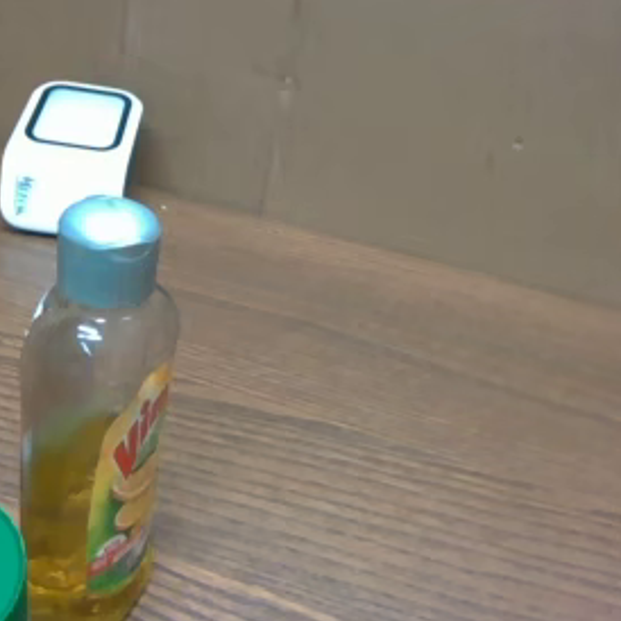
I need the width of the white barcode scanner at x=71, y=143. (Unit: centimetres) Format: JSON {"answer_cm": 9}
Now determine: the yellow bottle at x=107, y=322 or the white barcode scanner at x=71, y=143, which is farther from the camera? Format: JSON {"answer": "white barcode scanner"}
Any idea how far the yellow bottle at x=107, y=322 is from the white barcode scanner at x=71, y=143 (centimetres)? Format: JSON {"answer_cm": 36}
